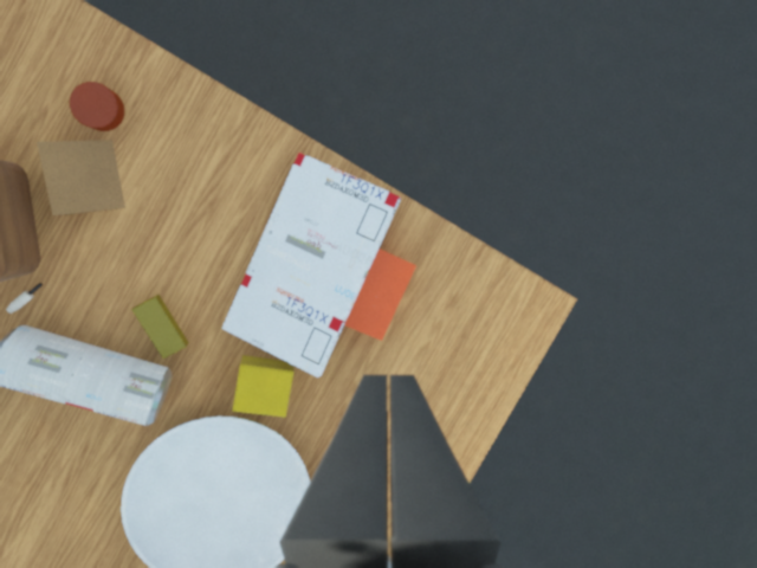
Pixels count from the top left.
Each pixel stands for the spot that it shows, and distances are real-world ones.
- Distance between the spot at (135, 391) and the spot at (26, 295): 131 millimetres
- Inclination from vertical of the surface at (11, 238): 0 degrees
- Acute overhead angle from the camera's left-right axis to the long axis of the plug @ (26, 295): 40 degrees
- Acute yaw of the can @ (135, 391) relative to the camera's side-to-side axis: 21 degrees
